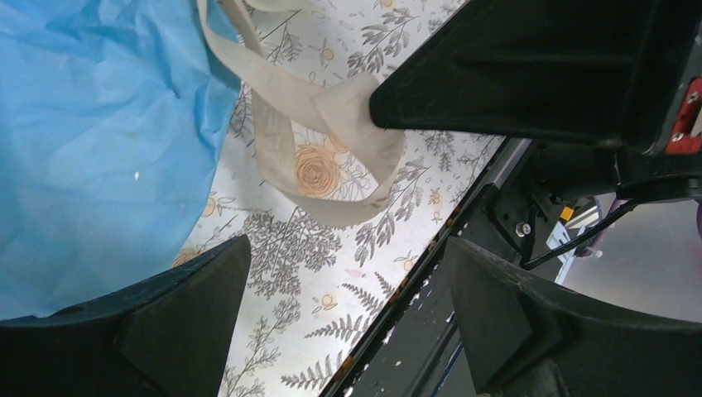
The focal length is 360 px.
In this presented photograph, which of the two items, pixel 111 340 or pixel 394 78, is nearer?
pixel 111 340

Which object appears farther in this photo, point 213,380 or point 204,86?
point 204,86

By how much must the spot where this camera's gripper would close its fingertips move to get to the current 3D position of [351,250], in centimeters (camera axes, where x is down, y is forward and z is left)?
(1.6, 11.2, -0.1)

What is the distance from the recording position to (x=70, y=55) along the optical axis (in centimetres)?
15.6

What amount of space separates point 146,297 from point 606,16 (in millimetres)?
145

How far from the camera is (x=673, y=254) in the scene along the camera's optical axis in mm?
479

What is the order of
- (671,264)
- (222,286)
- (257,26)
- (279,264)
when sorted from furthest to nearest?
(671,264) > (257,26) > (279,264) > (222,286)

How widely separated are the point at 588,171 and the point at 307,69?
265 mm

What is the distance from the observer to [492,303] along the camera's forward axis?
100 millimetres

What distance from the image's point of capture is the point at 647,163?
0.278 metres

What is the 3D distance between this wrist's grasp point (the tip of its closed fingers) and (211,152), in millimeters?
85

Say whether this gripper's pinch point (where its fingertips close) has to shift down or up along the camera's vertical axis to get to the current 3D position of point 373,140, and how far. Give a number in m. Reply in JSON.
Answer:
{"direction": "up", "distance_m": 0.043}

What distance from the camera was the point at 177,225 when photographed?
168mm

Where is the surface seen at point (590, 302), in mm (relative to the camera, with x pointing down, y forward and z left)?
(23, 79, -54)

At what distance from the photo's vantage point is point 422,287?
0.284 m

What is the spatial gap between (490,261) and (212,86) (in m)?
0.153

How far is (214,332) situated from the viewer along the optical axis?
112 mm

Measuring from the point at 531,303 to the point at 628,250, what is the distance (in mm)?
459

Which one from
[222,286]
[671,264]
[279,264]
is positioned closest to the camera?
[222,286]

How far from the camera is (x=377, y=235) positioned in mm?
273

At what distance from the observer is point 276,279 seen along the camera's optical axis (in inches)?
9.19

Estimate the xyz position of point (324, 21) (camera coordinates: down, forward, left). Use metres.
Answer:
(-0.145, 0.283, 0.023)

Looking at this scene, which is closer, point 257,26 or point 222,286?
point 222,286

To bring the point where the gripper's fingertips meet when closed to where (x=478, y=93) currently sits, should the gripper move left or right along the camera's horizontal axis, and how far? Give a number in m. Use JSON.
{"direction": "right", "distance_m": 0.044}

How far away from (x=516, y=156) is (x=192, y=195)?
30.9 cm

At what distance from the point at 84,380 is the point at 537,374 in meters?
0.087

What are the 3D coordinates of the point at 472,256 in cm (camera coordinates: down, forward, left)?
(1.8, 11.7, -3.9)
